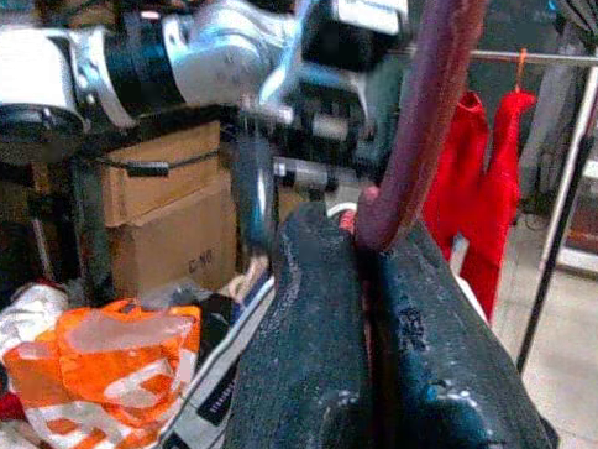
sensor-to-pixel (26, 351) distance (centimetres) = 99.9
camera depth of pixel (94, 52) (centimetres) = 34.3
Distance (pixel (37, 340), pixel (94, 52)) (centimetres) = 84.7
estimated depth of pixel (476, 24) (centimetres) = 5.5
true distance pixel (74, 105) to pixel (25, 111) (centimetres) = 3.1
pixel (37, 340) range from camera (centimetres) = 101.8
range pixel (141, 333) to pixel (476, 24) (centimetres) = 108.4
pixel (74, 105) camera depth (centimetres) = 34.9
